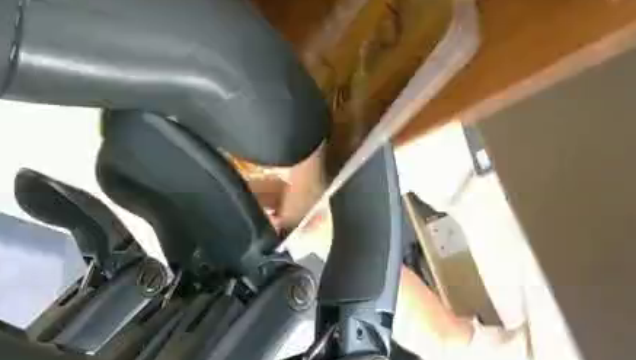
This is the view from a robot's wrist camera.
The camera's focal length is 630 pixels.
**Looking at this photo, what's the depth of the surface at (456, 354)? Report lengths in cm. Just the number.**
75.2

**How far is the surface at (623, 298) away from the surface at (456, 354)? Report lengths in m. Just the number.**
0.540

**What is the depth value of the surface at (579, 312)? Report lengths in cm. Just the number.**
24.4

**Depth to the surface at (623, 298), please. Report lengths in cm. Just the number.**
24.1

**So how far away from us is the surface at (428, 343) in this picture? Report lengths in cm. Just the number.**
74.7

